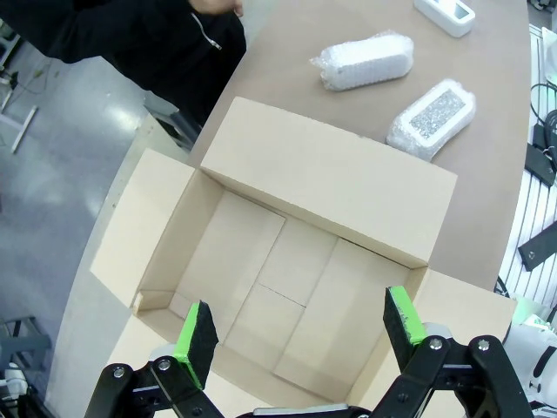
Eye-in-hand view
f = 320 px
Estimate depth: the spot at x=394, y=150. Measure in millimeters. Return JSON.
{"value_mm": 386}

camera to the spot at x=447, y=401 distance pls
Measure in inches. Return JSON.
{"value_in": 11.2}

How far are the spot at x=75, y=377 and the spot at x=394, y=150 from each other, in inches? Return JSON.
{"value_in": 84.9}

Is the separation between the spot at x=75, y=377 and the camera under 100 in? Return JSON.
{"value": true}

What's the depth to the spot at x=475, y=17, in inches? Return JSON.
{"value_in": 20.1}

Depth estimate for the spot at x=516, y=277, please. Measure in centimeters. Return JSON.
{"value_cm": 52.6}

